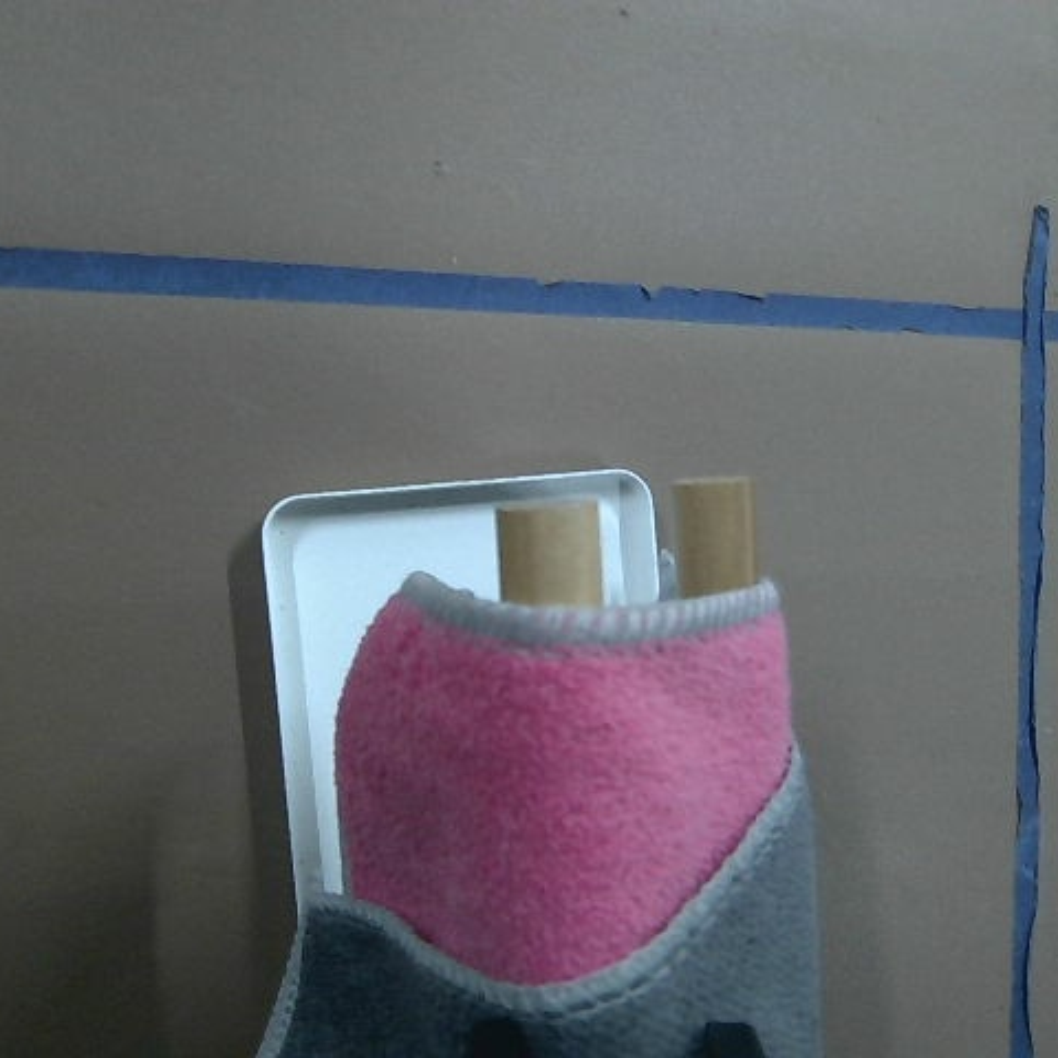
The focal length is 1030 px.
Query: Any idea how wide the pink cloth seen at <541, 794> is in metres? Reply in plain English.
Result: Close to 0.051 metres.
Query: How long is the pink cloth seen at <541, 794> from one end to the other in metres? Reply in plain English.
Result: Approximately 0.071 metres.
